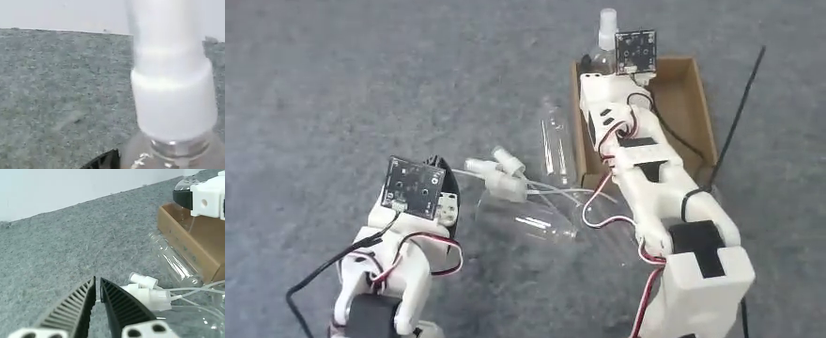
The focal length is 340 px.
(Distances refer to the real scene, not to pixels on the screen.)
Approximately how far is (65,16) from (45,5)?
2.6cm

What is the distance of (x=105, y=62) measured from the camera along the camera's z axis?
362mm

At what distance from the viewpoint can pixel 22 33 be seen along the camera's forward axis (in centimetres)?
41.8

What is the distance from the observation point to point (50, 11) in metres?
0.44

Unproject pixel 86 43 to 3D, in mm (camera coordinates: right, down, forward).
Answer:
(-28, -46, 390)

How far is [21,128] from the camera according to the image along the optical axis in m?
0.31

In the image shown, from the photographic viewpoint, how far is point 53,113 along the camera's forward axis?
0.32m

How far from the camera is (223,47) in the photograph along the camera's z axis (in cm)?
37.8

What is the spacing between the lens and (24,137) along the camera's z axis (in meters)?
0.30

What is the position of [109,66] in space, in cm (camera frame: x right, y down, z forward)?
(-0.3, -1.9, 35.5)

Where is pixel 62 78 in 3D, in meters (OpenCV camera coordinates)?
(-0.049, -0.006, 0.352)

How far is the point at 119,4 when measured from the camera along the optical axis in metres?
0.41

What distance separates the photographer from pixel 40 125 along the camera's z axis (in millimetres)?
306

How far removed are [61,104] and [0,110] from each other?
0.180 ft
